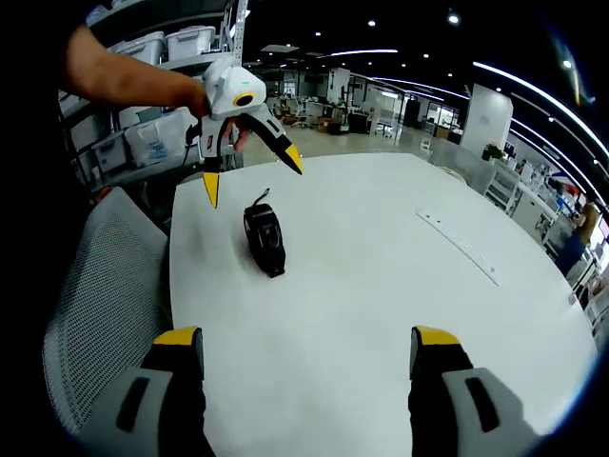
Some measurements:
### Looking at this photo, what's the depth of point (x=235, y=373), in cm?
Roughly 18.4 centimetres.

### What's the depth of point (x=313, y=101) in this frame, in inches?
Its depth is about 168.9 inches.

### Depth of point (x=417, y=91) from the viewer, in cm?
Roughly 421.1 centimetres from the viewpoint.

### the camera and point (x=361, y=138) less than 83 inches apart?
Nope

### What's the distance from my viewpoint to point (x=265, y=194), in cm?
About 48.1 centimetres.

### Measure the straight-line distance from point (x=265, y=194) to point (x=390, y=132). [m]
About 5.353 metres apart.

